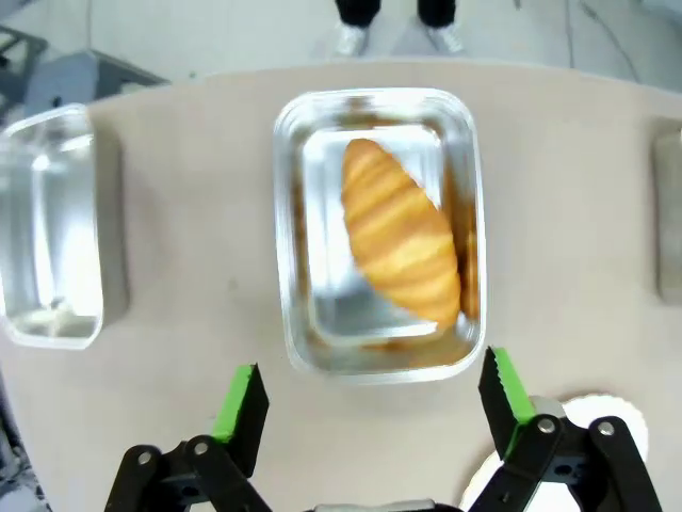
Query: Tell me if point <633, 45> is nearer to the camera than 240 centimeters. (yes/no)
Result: yes
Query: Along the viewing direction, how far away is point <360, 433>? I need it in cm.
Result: 30.1 centimeters, roughly.
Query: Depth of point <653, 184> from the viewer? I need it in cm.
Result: Roughly 27.7 centimeters.
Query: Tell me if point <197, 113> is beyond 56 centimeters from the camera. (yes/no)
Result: no
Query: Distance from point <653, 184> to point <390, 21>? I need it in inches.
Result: Best guess: 44.6 inches.
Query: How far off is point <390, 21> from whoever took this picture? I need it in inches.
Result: Around 44.4 inches.
